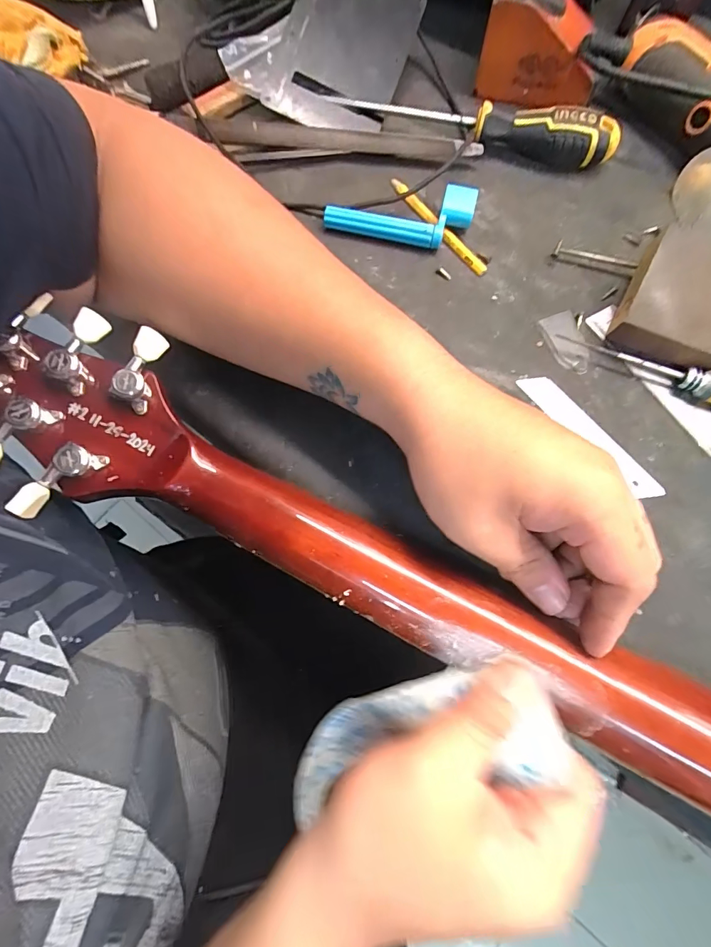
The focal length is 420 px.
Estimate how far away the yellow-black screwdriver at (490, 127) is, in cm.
32.8
